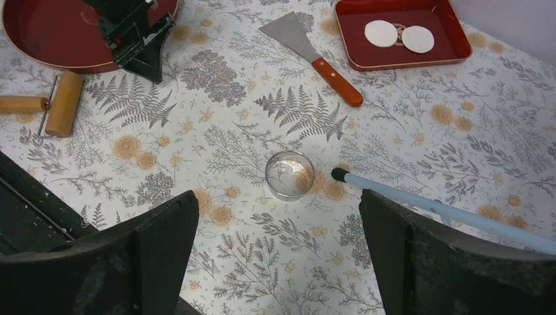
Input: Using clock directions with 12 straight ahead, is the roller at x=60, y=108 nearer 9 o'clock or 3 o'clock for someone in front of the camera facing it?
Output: 3 o'clock
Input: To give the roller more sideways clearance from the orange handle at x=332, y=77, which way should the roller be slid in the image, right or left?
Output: left
